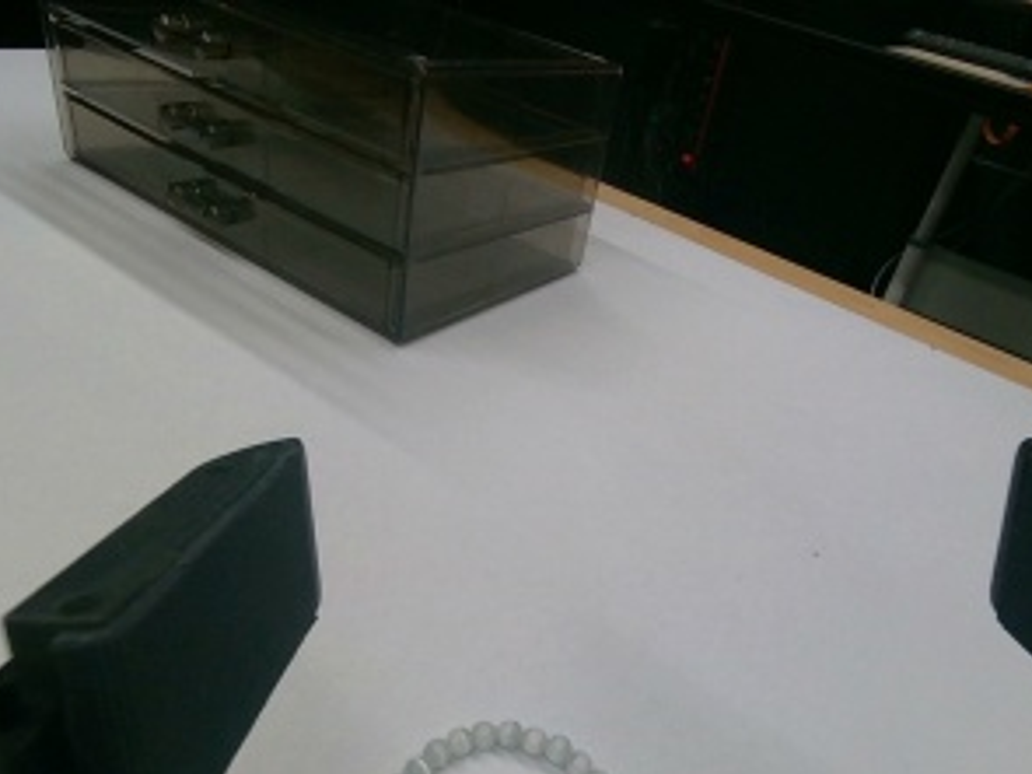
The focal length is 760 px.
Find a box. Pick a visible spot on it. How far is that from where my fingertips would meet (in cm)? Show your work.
Where the fingertips would meet: at (646, 464), depth ≈ 11.2 cm
Box: at (372, 141), depth ≈ 27.2 cm
Forward = object depth − fingertip depth = 27.2 − 11.2 = 16.0 cm
Right of the fingertips ≈ -8.5 cm
Down from the fingertips ≈ -10.6 cm
Distance = √(forward² + right² + down²) = √(16.0² + (-8.5)² + (-10.6)²) = 21.0 cm
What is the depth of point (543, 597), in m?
0.210
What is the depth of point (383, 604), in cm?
19.6
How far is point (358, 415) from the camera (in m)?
0.261
